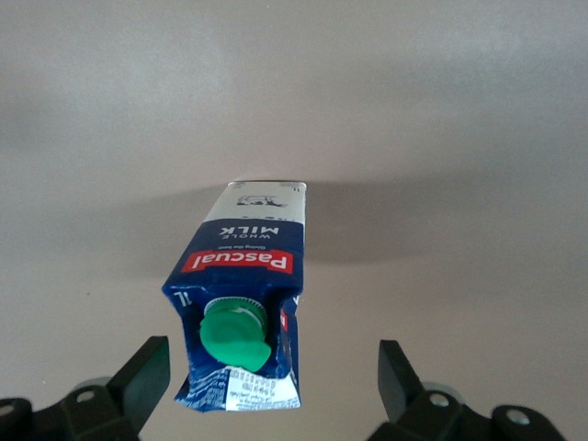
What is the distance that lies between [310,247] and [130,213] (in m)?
0.183

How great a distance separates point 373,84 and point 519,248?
8.90 inches

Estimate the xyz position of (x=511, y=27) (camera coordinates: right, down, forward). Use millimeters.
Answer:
(176, -162, 289)

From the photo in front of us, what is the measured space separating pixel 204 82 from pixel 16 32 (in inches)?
6.15

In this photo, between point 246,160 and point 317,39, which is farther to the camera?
point 246,160

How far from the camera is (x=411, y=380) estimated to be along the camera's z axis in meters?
0.117

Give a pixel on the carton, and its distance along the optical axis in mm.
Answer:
[242, 276], 169 mm

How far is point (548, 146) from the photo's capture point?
32.5 cm

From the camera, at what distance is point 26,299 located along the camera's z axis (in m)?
0.390

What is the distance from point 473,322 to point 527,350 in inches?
3.22

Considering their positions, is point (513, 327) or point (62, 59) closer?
point (62, 59)

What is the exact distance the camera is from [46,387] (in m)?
0.438

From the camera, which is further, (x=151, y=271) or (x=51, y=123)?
(x=151, y=271)

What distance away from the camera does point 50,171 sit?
0.336 meters

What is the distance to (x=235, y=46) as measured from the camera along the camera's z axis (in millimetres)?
295

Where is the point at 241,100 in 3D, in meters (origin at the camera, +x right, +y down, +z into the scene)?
(-0.049, -0.109, 0.311)

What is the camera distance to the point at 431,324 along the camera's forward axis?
400mm

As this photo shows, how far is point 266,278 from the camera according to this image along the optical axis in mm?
167
